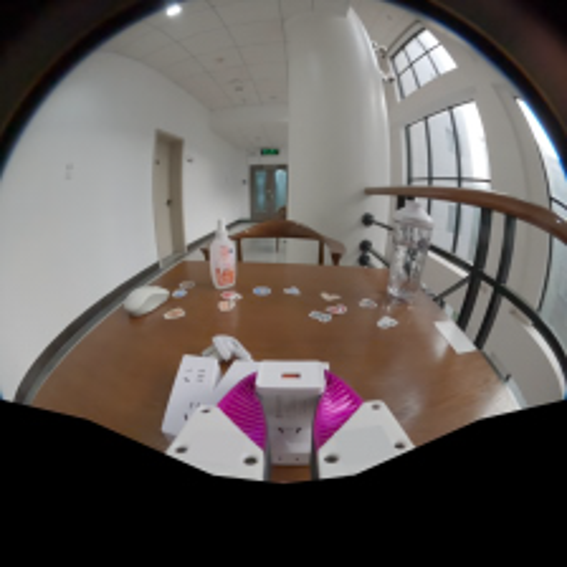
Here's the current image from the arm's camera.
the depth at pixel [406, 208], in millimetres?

364 millimetres.

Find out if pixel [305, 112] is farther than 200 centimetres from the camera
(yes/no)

No.

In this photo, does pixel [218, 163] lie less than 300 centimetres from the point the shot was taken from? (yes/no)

No.

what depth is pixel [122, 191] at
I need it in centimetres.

185.5 centimetres.

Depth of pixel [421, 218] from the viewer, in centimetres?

34.4 centimetres.

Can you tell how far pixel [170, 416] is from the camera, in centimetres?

14.6 centimetres.

